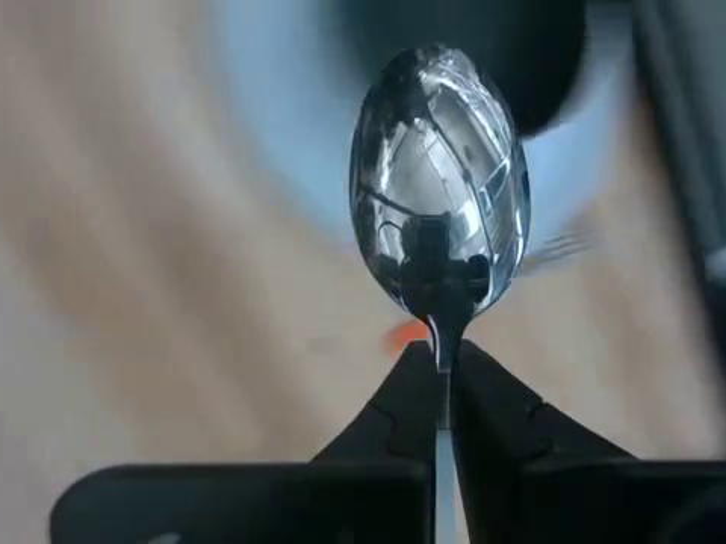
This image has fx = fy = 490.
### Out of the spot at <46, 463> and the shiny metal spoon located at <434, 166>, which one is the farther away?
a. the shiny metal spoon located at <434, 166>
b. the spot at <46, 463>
b

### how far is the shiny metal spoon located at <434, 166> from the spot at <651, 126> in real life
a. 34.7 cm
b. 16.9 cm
a

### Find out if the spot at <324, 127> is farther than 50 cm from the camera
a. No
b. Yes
a

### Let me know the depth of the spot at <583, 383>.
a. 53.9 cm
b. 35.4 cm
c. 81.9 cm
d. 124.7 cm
b

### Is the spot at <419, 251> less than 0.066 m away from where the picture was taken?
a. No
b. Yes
a

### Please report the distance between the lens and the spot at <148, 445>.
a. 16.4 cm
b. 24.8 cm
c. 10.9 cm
b

